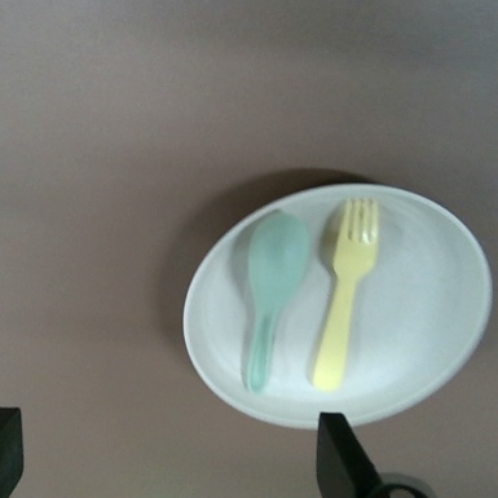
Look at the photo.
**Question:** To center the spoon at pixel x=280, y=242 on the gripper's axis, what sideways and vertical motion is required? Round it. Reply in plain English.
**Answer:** The sideways and vertical offset from the gripper's axis to the spoon at pixel x=280, y=242 is 6 cm right and 6 cm up.

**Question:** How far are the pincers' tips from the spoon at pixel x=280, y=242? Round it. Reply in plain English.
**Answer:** From the end effector fingertips to the spoon it is 16 cm.

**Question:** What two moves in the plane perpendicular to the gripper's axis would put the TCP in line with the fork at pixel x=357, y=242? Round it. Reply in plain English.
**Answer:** The alignment correction needed for the fork at pixel x=357, y=242 in the gripper's frame is 11 cm right and 5 cm up.

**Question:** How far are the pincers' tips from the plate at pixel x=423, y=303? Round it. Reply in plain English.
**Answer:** From the end effector fingertips to the plate it is 25 cm.

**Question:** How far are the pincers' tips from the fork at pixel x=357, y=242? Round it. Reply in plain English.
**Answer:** From the end effector fingertips to the fork it is 20 cm.

